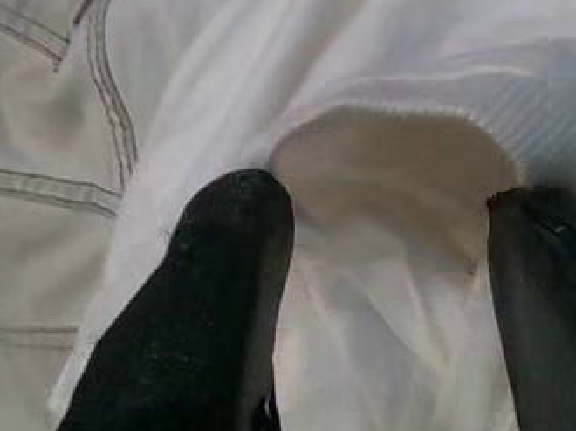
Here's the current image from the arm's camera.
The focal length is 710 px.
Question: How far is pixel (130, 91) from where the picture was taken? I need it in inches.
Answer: 8.0 in, roughly.

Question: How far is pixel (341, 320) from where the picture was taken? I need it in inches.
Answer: 5.0 in, roughly.

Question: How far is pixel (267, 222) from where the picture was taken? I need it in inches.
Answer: 3.3 in, roughly.

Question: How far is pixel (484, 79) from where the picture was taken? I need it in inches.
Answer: 3.8 in, roughly.

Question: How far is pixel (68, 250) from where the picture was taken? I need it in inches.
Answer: 10.7 in, roughly.

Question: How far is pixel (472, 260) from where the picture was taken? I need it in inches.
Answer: 4.3 in, roughly.

